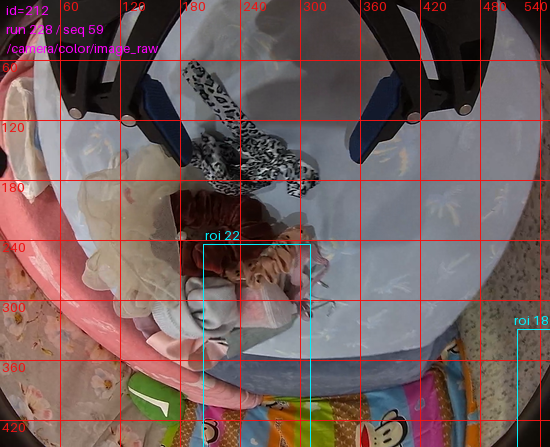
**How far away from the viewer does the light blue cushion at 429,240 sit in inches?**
6.5 inches

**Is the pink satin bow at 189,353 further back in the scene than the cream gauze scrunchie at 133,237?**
yes

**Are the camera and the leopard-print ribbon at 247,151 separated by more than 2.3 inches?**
yes

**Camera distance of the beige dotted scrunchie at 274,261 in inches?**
5.5 inches

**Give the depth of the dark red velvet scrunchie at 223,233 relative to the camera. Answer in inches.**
5.5 inches

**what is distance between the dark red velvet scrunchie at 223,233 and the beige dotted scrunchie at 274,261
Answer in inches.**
1.5 inches

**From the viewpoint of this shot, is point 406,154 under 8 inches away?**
yes

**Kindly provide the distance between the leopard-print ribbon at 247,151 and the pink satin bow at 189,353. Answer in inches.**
6.7 inches

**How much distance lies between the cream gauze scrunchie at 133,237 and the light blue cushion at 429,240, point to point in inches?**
9.7 inches

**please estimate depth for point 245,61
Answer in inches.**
4.3 inches

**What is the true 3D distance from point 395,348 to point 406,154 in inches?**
14.7 inches

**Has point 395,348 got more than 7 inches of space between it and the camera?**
yes

